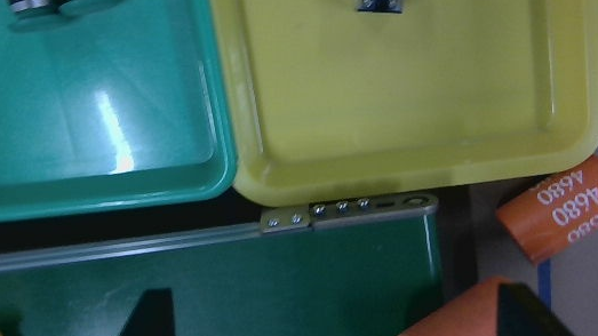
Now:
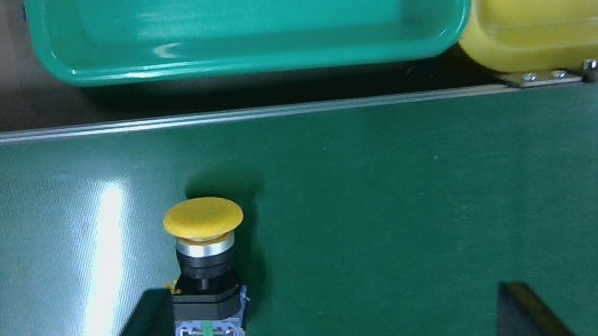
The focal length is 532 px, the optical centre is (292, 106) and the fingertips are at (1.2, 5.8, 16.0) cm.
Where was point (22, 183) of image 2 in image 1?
out of view
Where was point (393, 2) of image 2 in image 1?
[188, 149]
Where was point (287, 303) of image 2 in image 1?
out of view
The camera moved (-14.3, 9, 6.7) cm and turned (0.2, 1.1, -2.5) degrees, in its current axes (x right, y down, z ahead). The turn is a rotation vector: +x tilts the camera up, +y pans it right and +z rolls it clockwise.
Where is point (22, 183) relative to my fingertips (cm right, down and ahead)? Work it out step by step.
In image 1: out of view, so can't triangulate
Estimated depth: about 27.7 cm
Right of the camera = (x - centre x) * depth / focal length = (22 - 292) * 27.7 / 532 = -14.1 cm
Down from the camera = (y - centre y) * depth / focal length = (183 - 106) * 27.7 / 532 = 4.0 cm
From the fingertips = (right, down, depth) - fingertips = (-14.1, 4.0, 27.7) - (1.2, 5.8, 16.0) = (-15.3, -1.8, 11.7) cm
Between the fingers? no
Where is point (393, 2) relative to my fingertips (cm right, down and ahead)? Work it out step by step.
In image 1: (188, 149)
Lens distortion: small
Without the rotation = (188, 149) rotated by (-0.2, -1.1, 2.5) degrees = (175, 146)
Parallax in x = 175 - 393 = -218 px
Pixels from centre = 175 - 292 = -117 px
Depth = (focal length * move right - pixels from centre * move ahead) / parallax = (532 * (-14.3) - (-117) * 6.7) / (-218) = (-7607.6 - (-783.9)) / (-218) = -6823.7 / (-218) = 31.3 cm
Right of the camera = (x - centre x) * depth / focal length = (393 - 292) * 31.3 / 532 = 5.9 cm
Down from the camera = (y - centre y) * depth / focal length = (2 - 106) * 31.3 / 532 = -6.1 cm
From the fingertips = (right, down, depth) - fingertips = (5.9, -6.1, 31.3) - (1.2, 5.8, 16.0) = (4.7, -11.9, 15.3) cm
Between the fingers? no
